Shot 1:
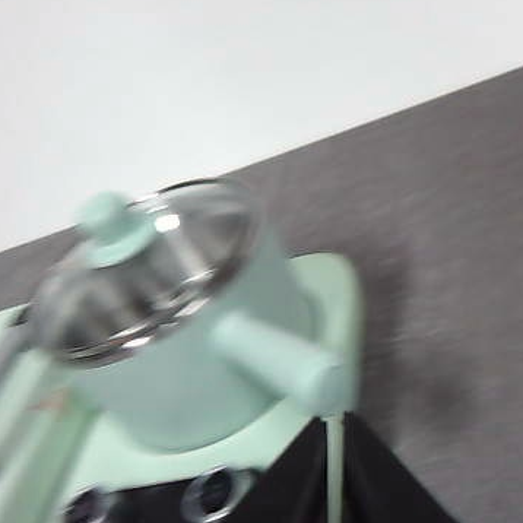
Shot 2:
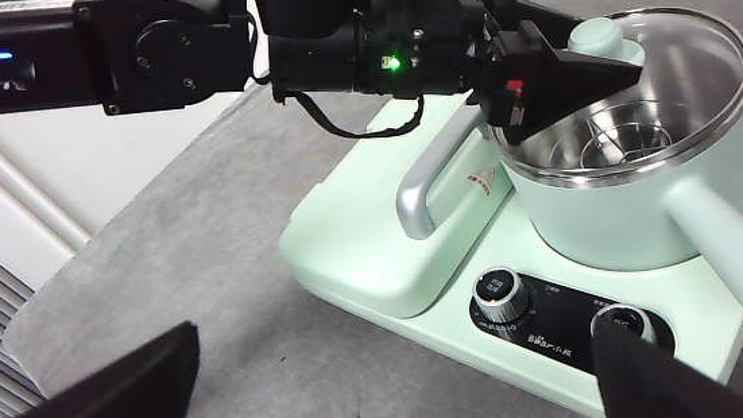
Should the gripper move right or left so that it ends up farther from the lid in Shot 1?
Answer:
right
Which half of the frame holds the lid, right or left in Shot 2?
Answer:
right
